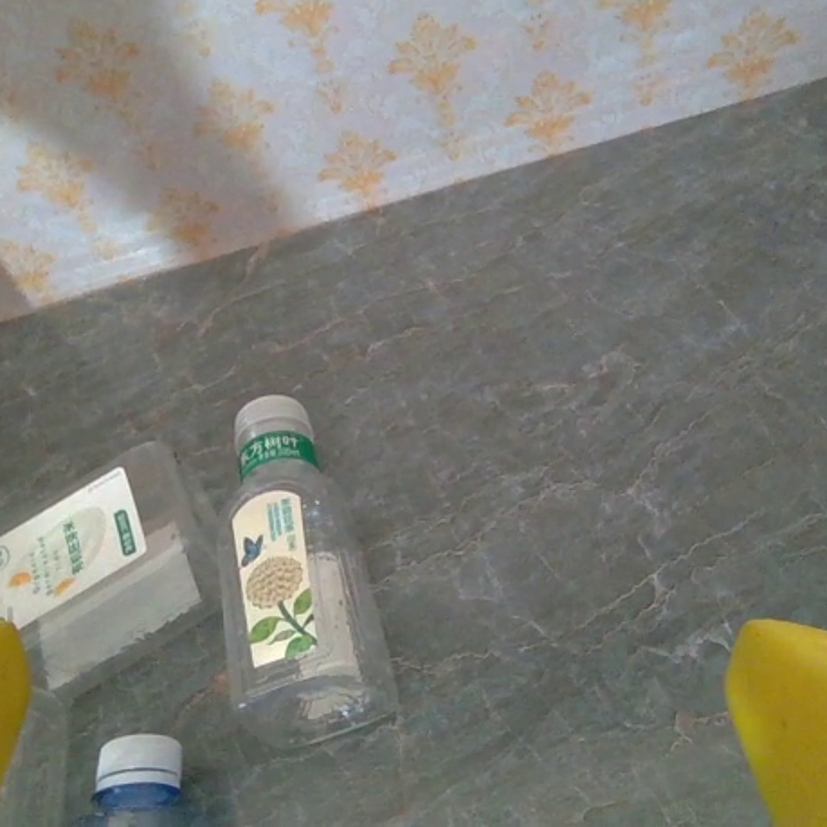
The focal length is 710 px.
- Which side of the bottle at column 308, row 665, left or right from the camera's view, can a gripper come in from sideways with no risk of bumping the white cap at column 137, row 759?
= right
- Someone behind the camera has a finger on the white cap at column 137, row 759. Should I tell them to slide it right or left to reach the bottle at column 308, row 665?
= right
